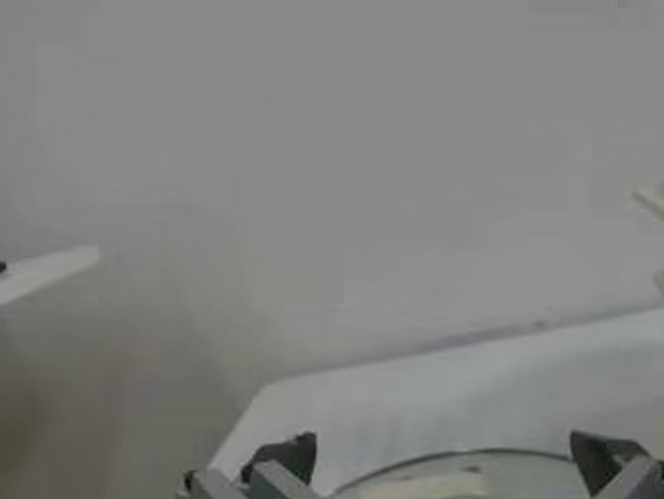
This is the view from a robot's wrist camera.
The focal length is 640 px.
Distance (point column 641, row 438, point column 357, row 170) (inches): 17
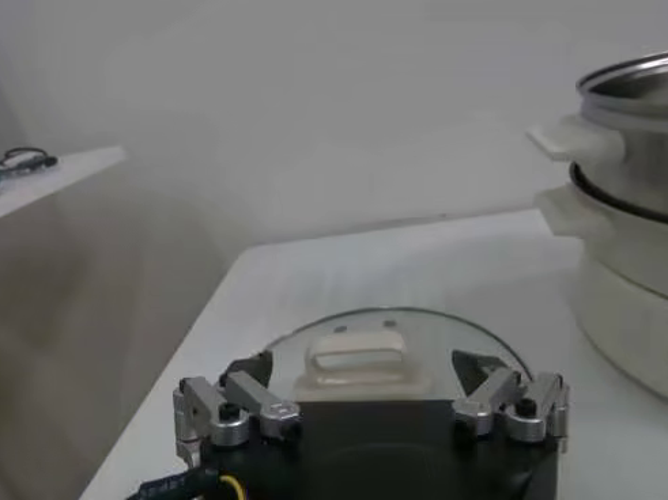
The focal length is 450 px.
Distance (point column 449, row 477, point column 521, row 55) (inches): 25
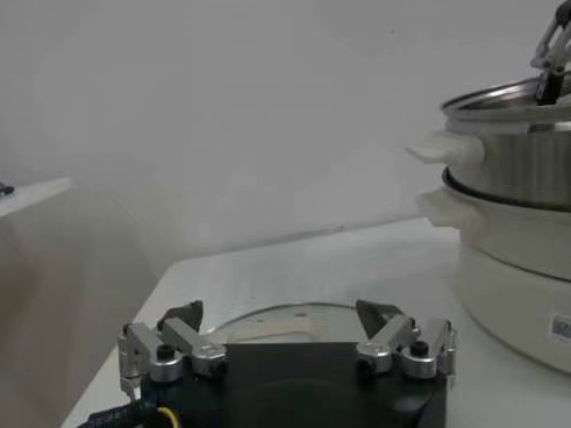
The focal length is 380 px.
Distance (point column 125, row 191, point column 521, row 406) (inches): 27
